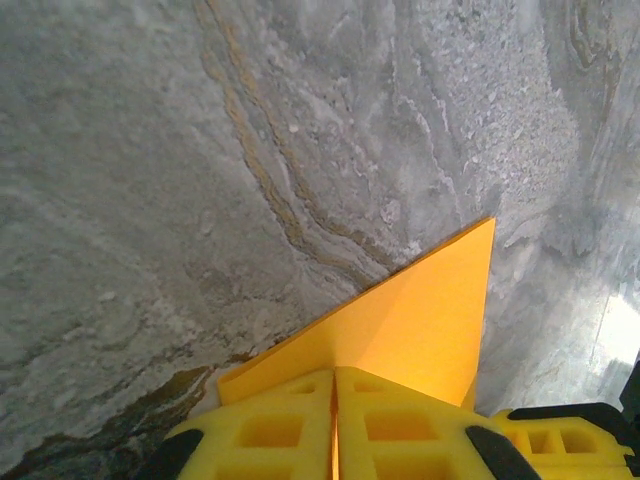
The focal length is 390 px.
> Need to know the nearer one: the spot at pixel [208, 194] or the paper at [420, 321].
the spot at pixel [208, 194]
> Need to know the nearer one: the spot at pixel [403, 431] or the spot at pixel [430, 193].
the spot at pixel [403, 431]
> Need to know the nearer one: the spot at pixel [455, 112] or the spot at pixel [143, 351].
the spot at pixel [143, 351]
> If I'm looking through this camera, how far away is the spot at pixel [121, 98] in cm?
around 5.0 cm
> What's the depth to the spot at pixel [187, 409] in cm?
around 6.8 cm
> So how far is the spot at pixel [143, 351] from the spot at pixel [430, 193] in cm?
around 7.4 cm
